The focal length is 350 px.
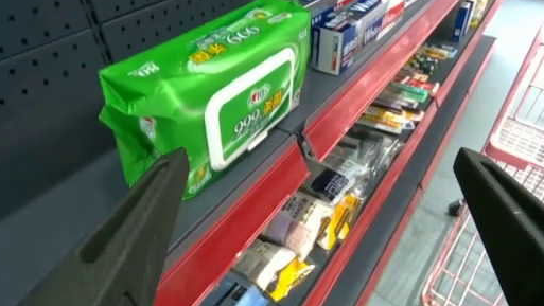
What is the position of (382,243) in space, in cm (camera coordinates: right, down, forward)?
(37.9, 31.1, 116.9)

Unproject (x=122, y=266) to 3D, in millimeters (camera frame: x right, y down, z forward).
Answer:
(-34, 26, 81)

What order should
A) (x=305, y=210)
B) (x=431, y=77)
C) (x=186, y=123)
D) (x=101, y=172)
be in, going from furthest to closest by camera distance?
(x=431, y=77)
(x=305, y=210)
(x=101, y=172)
(x=186, y=123)

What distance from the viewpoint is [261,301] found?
0.641 m

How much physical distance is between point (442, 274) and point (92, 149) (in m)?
1.206

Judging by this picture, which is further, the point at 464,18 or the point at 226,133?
the point at 464,18

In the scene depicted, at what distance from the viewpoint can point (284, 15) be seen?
328 millimetres

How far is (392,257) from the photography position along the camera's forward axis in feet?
4.127

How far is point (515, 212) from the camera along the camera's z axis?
0.289 ft

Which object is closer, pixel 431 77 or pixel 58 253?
pixel 58 253

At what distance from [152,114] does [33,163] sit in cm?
20.8

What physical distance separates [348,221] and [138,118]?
0.605m

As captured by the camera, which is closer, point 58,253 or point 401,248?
point 58,253

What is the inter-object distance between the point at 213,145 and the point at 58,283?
206mm

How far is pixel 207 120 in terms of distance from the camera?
263mm

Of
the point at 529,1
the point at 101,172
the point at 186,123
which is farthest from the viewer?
the point at 529,1

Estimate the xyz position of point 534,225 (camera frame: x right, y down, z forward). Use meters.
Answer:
(0.069, 0.019, 0.086)

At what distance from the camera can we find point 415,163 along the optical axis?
141.9 cm

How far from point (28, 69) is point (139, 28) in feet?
0.547

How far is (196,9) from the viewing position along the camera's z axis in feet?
2.052

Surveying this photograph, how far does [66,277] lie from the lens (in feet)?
0.251

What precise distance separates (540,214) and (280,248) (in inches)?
25.45

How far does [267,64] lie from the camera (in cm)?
29.7
